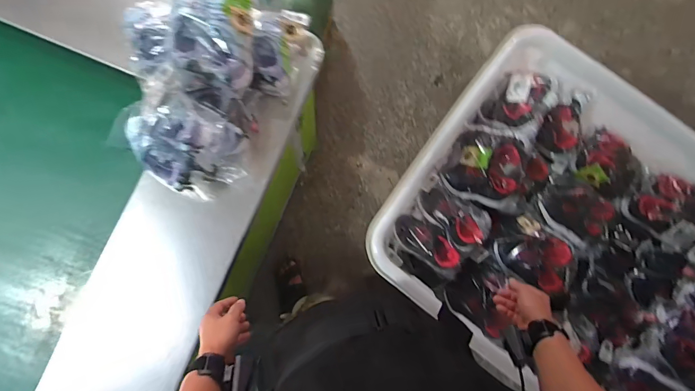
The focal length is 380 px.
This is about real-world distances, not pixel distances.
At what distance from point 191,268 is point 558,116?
3.347ft

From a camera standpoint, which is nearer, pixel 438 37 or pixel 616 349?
pixel 616 349

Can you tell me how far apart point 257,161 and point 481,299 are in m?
0.676

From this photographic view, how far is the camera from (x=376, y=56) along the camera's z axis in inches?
66.36

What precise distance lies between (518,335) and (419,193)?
0.423 metres

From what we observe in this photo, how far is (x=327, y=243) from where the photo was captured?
4.940 feet

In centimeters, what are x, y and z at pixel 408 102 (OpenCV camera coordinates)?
(26.2, -40.3, 165.9)

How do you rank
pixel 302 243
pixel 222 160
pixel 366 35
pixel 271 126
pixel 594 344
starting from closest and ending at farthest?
pixel 222 160 < pixel 271 126 < pixel 594 344 < pixel 302 243 < pixel 366 35

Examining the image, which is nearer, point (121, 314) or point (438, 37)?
point (121, 314)

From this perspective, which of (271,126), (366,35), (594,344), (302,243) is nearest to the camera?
(271,126)

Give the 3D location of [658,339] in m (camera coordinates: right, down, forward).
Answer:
(0.789, 0.366, 0.977)

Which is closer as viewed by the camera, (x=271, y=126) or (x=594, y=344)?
(x=271, y=126)

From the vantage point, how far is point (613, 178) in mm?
1089

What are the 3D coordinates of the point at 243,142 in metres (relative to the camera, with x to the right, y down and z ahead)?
(-0.210, -0.106, 0.774)

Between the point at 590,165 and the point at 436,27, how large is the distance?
0.937 metres

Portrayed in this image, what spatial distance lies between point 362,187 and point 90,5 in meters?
1.099

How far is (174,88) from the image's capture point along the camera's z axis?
702mm

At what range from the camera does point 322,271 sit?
1.499 meters

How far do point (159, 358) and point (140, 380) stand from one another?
5.2 cm

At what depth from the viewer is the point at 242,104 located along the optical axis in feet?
2.607

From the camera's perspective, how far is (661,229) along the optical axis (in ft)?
3.538

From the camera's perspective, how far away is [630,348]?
102.8 cm

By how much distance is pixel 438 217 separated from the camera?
38.25 inches
